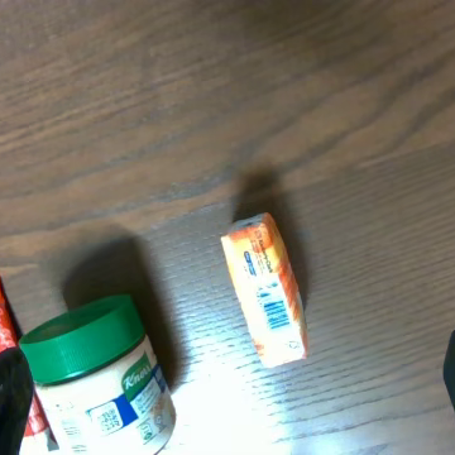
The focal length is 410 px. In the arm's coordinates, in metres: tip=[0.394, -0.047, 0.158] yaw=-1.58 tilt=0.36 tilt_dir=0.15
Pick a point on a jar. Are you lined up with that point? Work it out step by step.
Jar: at (103, 391)
Where the gripper would land: (242, 277)
Offset right in the picture ≈ -0.070 m
Offset up in the picture ≈ -0.058 m
Picture right, in the arm's axes = (cos(yaw), sin(yaw)) = (cos(-1.58), sin(-1.58)) = (-0.009, -1.000)
Picture up, in the arm's axes = (-sin(yaw), cos(yaw)) = (1.000, -0.009)
Move = offset right · picture right + offset up · picture up = -0.070 · (-0.009, -1.000) + (-0.058) · (1.000, -0.009) = (-0.057, 0.071) m
Target = tip + move = (0.394, -0.047) + (-0.057, 0.071) = (0.337, 0.024) m
Length of the move = √((-0.057)² + 0.071²) = 0.091 m
Lined up (within 0.02 m)? 0.091 ≥ 0.02, so no
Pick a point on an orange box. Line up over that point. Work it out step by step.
Orange box: at (258, 260)
Where the gripper would land: (242, 277)
Offset right in the picture ≈ 0.008 m
Offset up in the picture ≈ 0.009 m
Picture right, in the arm's axes = (cos(yaw), sin(yaw)) = (cos(-1.58), sin(-1.58)) = (-0.009, -1.000)
Picture up, in the arm's axes = (-sin(yaw), cos(yaw)) = (1.000, -0.009)
Move = offset right · picture right + offset up · picture up = 0.008 · (-0.009, -1.000) + 0.009 · (1.000, -0.009) = (0.009, -0.008) m
Target = tip + move = (0.394, -0.047) + (0.009, -0.008) = (0.403, -0.055) m
Length of the move = √(0.009² + (-0.008)²) = 0.012 m
Lined up before the move (within 0.02 m)? 0.012 < 0.02, so yes
